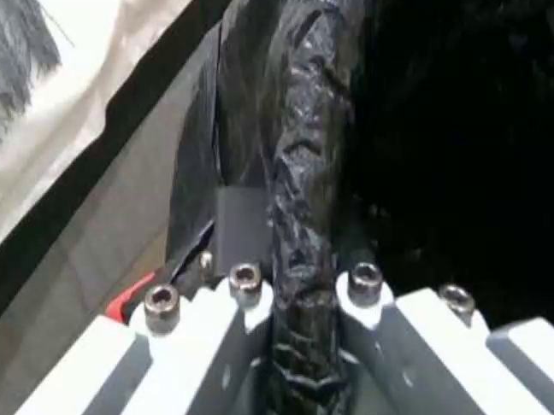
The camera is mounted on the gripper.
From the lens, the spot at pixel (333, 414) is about 3.8 inches away.
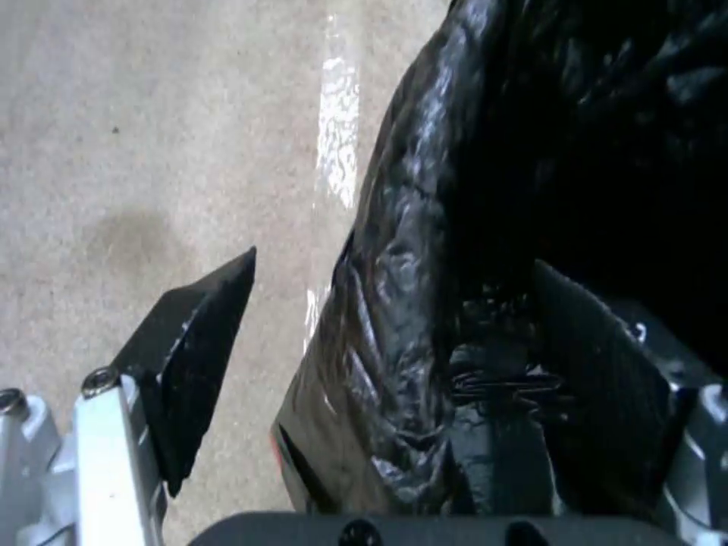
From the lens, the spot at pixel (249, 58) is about 16.5 inches away.
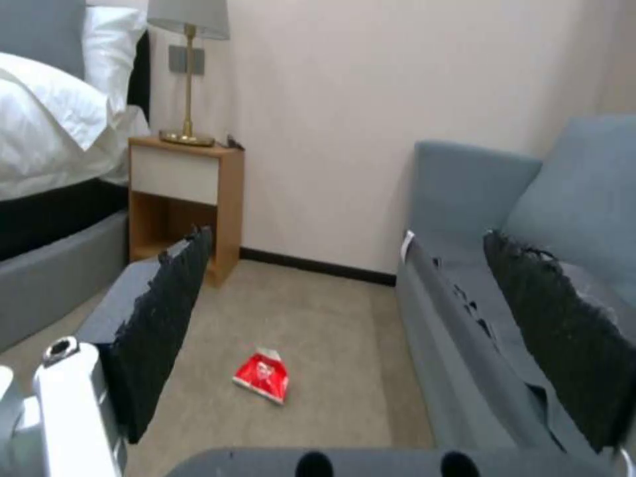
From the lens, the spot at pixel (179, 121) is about 62.9 inches away.
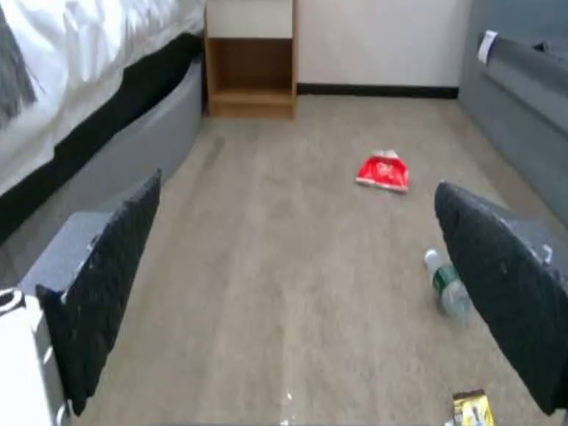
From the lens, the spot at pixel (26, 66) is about 21.4 inches away.
